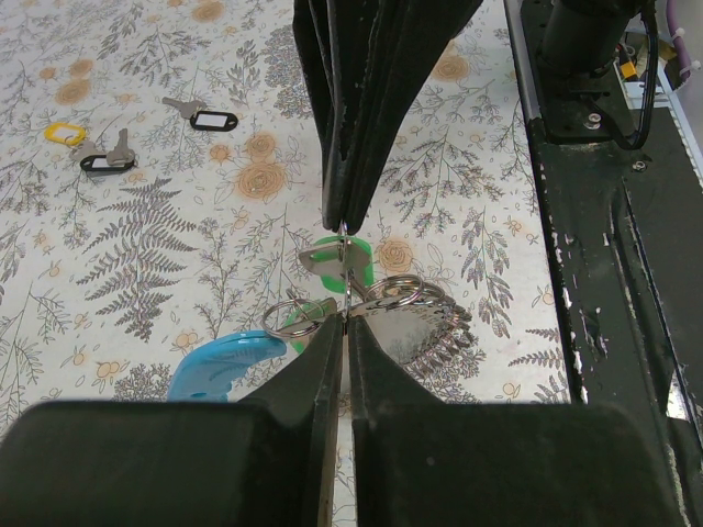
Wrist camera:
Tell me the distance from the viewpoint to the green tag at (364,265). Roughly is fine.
15 centimeters.
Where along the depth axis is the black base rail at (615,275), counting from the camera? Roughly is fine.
30 centimeters.
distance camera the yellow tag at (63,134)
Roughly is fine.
42 centimeters.
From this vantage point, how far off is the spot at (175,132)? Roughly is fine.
41 centimeters.
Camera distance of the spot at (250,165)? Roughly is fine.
39 centimeters.
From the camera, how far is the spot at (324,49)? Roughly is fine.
13 centimeters.
